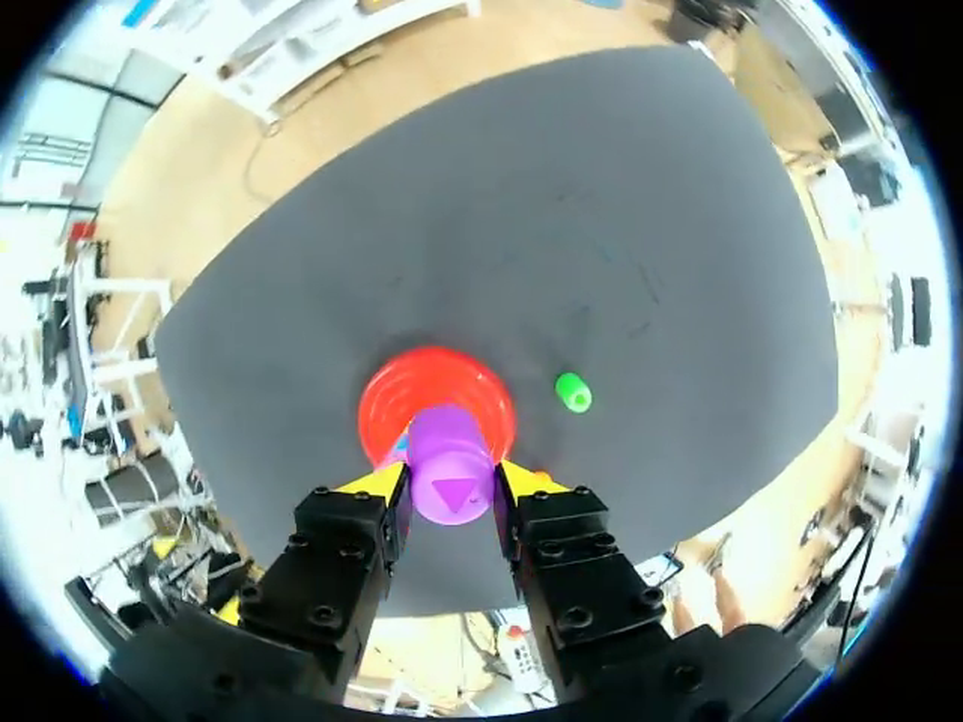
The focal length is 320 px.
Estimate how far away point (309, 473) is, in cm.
38.3
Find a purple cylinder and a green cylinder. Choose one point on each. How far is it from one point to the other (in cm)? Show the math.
Purple cylinder: at (449, 458), depth ≈ 10.4 cm
Green cylinder: at (574, 390), depth ≈ 27.5 cm
Difference across the image ≈ 10.5 cm
Depth difference = 27.5 − 10.4 = 17.1 cm
Distance = √(difference across the image² + depth difference²) = √(10.5² + 17.1²) = 20.1 cm
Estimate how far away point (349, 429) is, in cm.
36.3
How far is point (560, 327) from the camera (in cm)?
31.5
